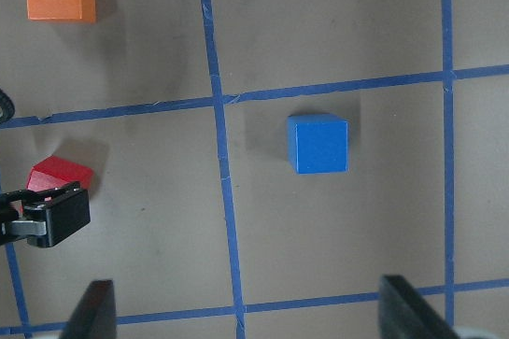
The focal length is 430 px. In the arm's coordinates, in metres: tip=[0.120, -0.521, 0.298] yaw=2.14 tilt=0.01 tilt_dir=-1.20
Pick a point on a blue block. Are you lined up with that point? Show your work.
Blue block: at (317, 137)
Going straight down, the gripper lands at: (227, 154)
Offset right in the image ≈ 0.083 m
Offset up in the image ≈ 0.023 m
Image right, in the arm's axes = (cos(yaw), sin(yaw)) = (cos(2.14), sin(2.14)) = (-0.539, 0.842)
Image up, in the arm's axes = (-sin(yaw), cos(yaw)) = (-0.842, -0.539)
Move = offset right × image right + offset up × image up = 0.083 × (-0.539, 0.842) + 0.023 × (-0.842, -0.539) = (-0.064, 0.057) m
Target = tip + move = (0.120, -0.521) + (-0.064, 0.057) = (0.056, -0.464) m
Distance to move = √((-0.064)² + 0.057²) = 0.086 m
Lined up (within 0.02 m)? 0.086 ≥ 0.02, so no
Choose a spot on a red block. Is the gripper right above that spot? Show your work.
Red block: at (53, 172)
Going straight down, the gripper lands at: (227, 154)
Offset right in the image ≈ -0.170 m
Offset up in the image ≈ -0.008 m
Image right, in the arm's axes = (cos(yaw), sin(yaw)) = (cos(2.14), sin(2.14)) = (-0.539, 0.842)
Image up, in the arm's axes = (-sin(yaw), cos(yaw)) = (-0.842, -0.539)
Move = offset right × image right + offset up × image up = -0.170 × (-0.539, 0.842) + (-0.008) × (-0.842, -0.539) = (0.098, -0.139) m
Target = tip + move = (0.120, -0.521) + (0.098, -0.139) = (0.218, -0.660) m
Distance to move = √(0.098² + (-0.139)²) = 0.170 m
Lined up (within 0.02 m)? 0.170 ≥ 0.02, so no
